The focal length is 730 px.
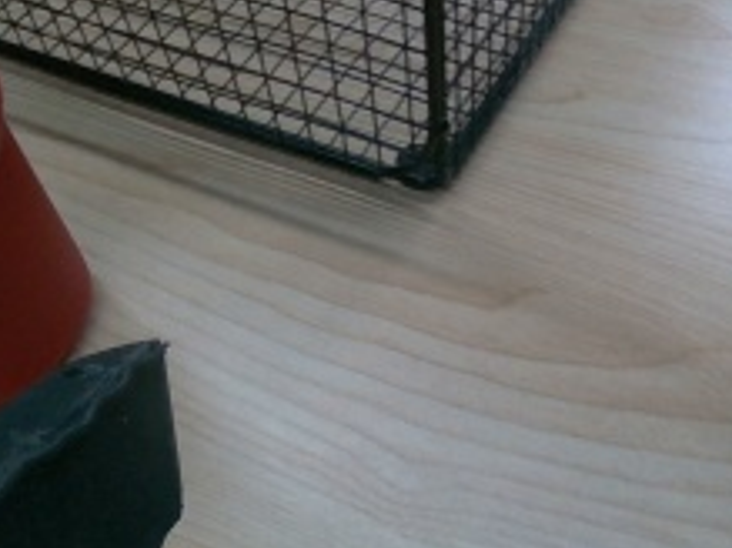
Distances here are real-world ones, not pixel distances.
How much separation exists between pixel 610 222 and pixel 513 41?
0.098 m

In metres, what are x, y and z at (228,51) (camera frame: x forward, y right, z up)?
(0.307, -0.053, 0.089)

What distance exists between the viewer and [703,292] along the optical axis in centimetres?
21.1

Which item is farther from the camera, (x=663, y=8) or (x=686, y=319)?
(x=663, y=8)

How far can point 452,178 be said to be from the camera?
25.1 cm

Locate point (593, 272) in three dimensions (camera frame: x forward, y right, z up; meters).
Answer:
(0.220, 0.071, 0.001)

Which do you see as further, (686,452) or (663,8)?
(663,8)

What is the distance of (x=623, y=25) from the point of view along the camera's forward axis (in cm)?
30.0

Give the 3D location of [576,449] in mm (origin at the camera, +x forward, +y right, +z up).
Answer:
(184, 56, -46)

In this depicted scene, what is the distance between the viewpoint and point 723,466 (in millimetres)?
176

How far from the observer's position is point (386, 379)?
20.5 cm

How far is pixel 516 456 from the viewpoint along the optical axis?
18.6cm

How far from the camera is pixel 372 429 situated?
0.195m

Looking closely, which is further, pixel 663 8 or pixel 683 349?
pixel 663 8

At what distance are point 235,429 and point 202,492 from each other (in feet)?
0.061

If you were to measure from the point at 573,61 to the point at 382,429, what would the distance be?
175mm

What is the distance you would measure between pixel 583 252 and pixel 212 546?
0.450 feet

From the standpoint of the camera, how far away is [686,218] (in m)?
0.230

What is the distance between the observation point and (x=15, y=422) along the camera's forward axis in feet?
0.239

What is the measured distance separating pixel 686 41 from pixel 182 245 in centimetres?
21.3

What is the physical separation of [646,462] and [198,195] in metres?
0.169
